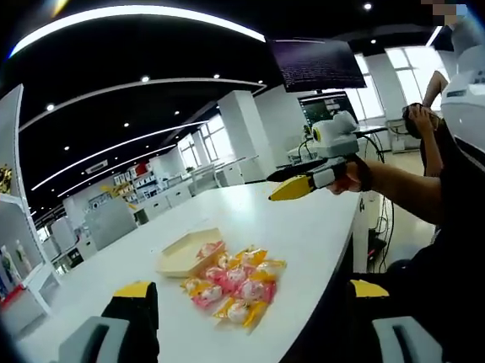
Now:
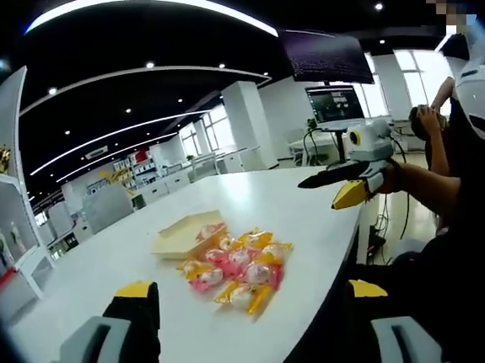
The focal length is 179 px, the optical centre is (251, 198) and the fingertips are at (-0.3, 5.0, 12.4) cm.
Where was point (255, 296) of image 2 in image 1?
[250, 311]
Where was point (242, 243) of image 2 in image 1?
[239, 261]
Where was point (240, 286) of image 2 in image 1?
[237, 302]
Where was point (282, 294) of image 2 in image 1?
[275, 307]
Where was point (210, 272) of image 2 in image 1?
[210, 289]
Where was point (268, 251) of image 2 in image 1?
[262, 269]
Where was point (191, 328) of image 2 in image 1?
[194, 341]
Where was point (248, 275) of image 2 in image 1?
[244, 292]
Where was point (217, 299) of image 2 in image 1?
[216, 314]
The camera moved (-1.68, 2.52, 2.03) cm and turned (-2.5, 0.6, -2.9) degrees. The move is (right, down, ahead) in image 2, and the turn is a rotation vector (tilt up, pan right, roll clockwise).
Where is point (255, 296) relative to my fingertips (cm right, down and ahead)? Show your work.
Match in image 1: (250, 311)
Lens distortion: too large to triangulate
Depth by eye ~ 20.2 cm
Right of the camera ~ 0.6 cm
Down from the camera ~ 12.5 cm
From the fingertips = (right, down, depth) - fingertips = (0.6, 12.5, 20.2) - (-0.3, 5.0, 12.4) = (0.9, 7.5, 7.8) cm
Between the fingers? no
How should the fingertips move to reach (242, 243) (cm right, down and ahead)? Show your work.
Match in image 1: (239, 261)
Lens distortion: small
With the camera's turn undone = (239, 261) rotated by (2.5, -0.6, 2.9) degrees = (234, 252)
Shift in y = 252 - 243 = 9 px, too small to triangulate
Depth by eye ~ 33.5 cm
Right of the camera ~ -1.7 cm
Down from the camera ~ 8.7 cm
From the fingertips = (right, down, depth) - fingertips = (-1.7, 8.7, 33.5) - (-0.3, 5.0, 12.4) = (-1.4, 3.7, 21.1) cm
Between the fingers? no
